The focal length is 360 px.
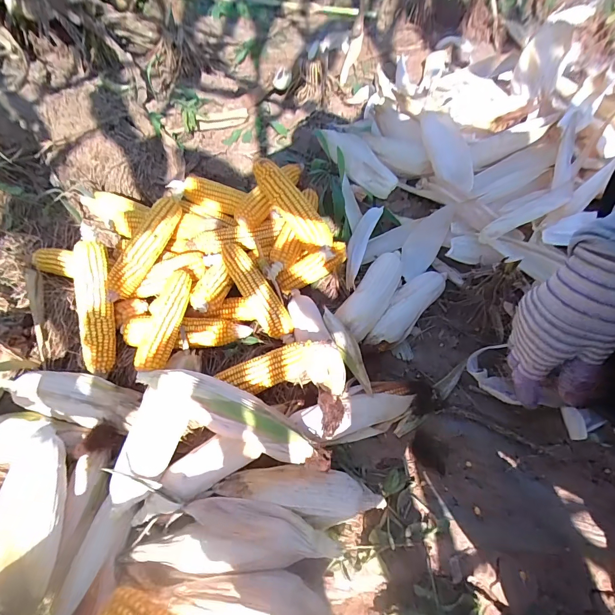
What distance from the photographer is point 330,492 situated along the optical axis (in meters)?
0.498

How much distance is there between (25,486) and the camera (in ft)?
1.410

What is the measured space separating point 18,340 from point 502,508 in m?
0.774

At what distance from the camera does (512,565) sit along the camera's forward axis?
48.4 centimetres

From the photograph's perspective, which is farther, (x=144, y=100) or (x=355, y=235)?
(x=144, y=100)

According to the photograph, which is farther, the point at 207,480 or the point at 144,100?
the point at 144,100

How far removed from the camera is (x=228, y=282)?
0.594 m

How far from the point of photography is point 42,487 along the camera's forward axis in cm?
43.6

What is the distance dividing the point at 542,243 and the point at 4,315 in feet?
3.029

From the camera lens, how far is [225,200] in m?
0.663

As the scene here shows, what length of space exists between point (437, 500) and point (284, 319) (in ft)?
1.122

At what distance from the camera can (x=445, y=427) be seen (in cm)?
56.2

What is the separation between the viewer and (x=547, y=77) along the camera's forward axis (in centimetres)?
69.2

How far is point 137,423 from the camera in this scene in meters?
0.499

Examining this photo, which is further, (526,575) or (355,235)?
(355,235)

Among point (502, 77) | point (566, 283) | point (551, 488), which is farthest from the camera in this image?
point (502, 77)

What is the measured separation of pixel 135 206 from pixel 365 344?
0.500m

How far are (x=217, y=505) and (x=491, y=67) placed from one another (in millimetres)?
972

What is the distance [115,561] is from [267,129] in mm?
756

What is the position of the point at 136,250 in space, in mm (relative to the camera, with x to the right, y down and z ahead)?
(-263, -88, 561)

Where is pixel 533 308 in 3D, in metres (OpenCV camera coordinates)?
(0.201, 0.001, 0.325)

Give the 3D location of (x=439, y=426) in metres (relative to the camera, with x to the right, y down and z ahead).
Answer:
(0.204, 0.183, 0.562)

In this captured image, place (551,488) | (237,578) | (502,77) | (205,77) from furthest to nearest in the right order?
(205,77) > (502,77) > (551,488) > (237,578)
